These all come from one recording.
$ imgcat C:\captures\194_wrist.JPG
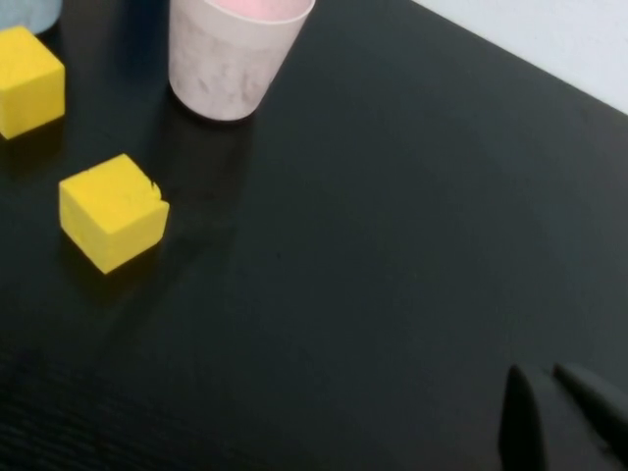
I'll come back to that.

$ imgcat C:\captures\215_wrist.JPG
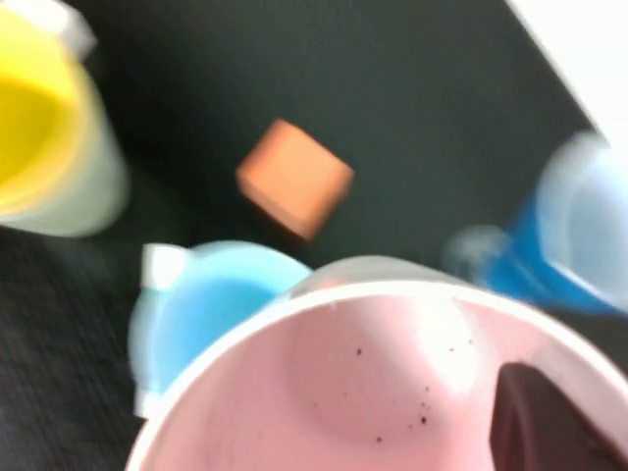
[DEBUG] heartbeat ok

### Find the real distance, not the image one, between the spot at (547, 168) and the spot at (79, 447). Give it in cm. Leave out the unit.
30.5

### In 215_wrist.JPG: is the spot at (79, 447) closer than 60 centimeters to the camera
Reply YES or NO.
YES.

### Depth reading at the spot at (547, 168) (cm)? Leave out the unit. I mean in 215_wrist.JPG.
35.7

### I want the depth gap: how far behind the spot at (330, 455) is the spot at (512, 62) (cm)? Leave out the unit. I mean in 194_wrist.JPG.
25.6

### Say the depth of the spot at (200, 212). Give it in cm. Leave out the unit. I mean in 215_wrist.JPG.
33.5

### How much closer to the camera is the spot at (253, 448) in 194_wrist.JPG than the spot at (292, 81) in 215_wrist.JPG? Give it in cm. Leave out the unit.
7.2

